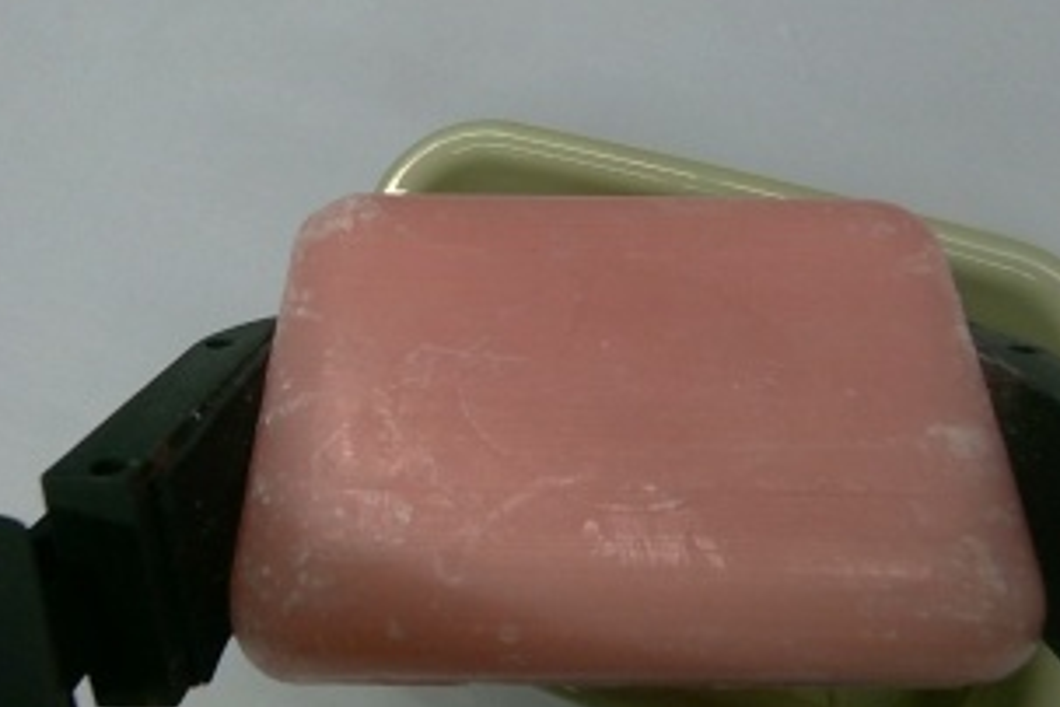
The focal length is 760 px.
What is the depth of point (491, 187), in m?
0.14
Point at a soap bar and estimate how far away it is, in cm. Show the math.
Position in the image: (631, 467)
Opposite edges: (257, 441), (998, 441)
Span in the image = 998 - 257 = 741 px
Actual span ≈ 7.2 cm
Distance from the camera = focal length * actual span / span in the image = 760 * 7.2 / 741 = 7.4 cm
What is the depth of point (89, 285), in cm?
17.3
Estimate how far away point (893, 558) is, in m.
0.07
